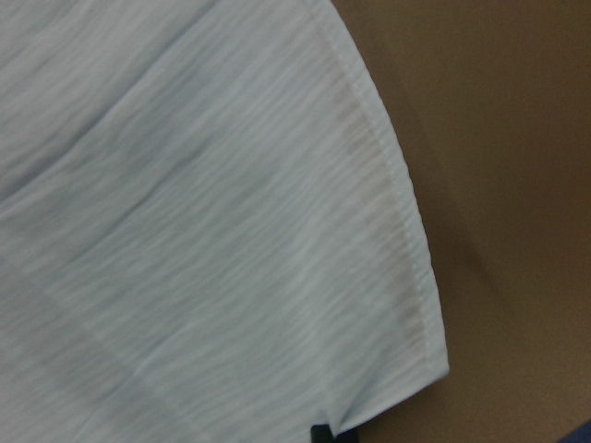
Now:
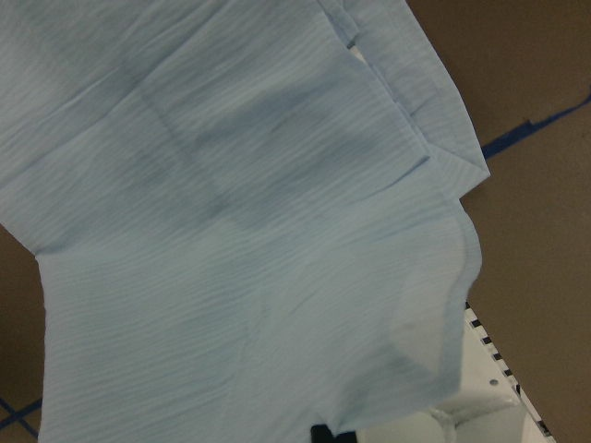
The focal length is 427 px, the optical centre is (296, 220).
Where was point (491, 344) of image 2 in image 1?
out of view
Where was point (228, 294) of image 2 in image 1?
out of view
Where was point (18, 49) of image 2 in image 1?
out of view
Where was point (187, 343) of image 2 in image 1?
out of view
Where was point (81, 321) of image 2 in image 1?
out of view
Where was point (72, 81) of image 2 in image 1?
out of view
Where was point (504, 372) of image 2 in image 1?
out of view
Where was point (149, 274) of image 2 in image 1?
out of view
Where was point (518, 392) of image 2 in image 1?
out of view
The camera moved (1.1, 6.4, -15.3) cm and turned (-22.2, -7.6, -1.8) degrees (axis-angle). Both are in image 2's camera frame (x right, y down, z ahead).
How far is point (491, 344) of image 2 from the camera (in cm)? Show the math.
In image 1: out of view, so can't triangulate
Estimated depth ≈ 36.0 cm
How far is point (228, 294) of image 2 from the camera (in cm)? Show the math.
In image 1: out of view, so can't triangulate
Estimated depth ≈ 33.7 cm
